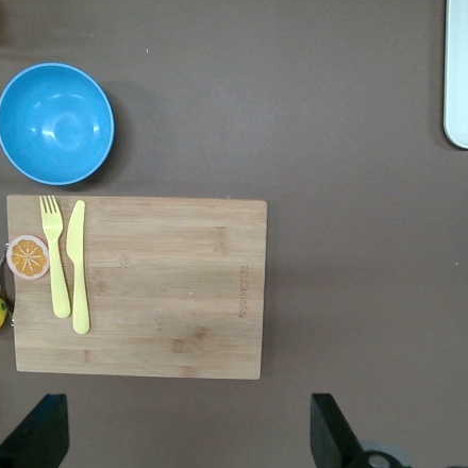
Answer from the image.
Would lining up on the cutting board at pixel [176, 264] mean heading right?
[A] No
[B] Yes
A

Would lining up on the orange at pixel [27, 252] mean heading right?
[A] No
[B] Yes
A

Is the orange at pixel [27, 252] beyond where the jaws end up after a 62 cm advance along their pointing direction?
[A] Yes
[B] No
B

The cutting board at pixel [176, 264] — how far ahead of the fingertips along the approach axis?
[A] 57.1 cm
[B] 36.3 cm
B

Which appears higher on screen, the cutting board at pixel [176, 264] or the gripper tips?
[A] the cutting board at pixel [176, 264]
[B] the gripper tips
A

